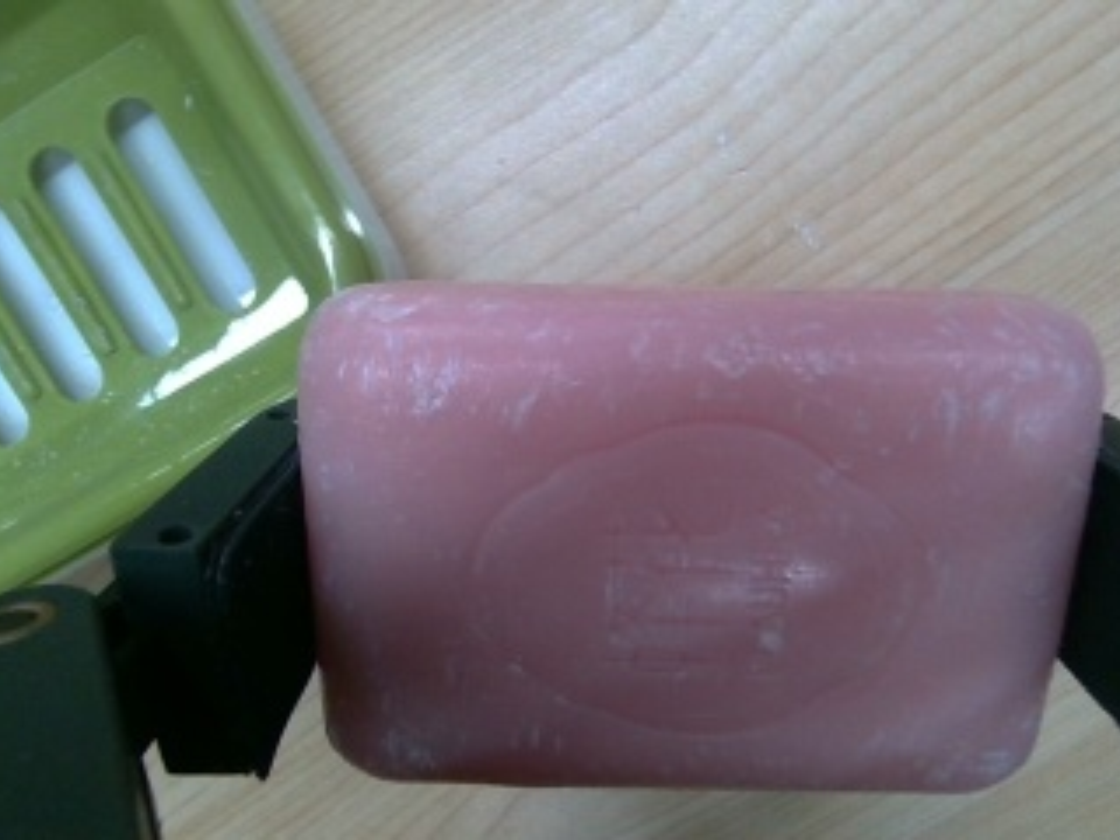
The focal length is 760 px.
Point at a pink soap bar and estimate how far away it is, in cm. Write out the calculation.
Location: (701, 533)
Edge pixels: (309, 530), (1075, 547)
Size in pixels = sqrt((1075 - 309)^2 + (547 - 530)^2) = 766 px
Physical size ≈ 7.6 cm
Depth = focal length * physical size / size in pixels = 760 * 7.6 / 766 = 7.5 cm
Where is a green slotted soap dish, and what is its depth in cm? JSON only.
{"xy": [15, 299], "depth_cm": 14.4}
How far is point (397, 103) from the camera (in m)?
0.15
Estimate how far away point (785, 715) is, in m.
0.08
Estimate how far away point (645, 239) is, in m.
0.15
